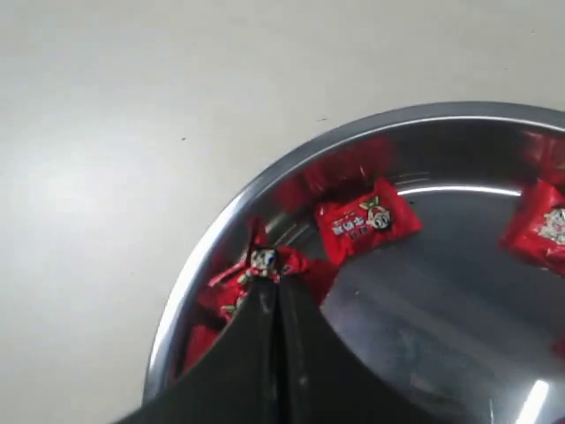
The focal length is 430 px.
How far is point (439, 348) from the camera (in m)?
0.187
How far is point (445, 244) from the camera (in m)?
0.197
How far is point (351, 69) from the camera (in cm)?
23.1
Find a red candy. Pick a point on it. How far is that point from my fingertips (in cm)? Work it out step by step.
Where the fingertips would meet: pixel (279, 310), depth ≈ 12.0 cm
Red candy: pixel (356, 225), depth ≈ 19.1 cm
Ahead = object depth − fingertip depth = 19.1 − 12.0 = 7.1 cm
Right of the fingertips ≈ 3.3 cm
Down from the fingertips ≈ -1.8 cm
Straight-line distance = √(ahead² + right² + down²) = √(7.1² + 3.3² + (-1.8)²) = 8.0 cm
